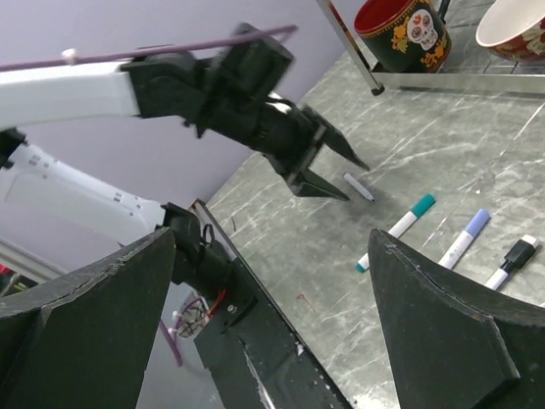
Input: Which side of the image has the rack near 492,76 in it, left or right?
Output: right
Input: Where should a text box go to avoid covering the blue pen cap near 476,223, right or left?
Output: left
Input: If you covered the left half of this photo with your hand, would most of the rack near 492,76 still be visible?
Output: yes
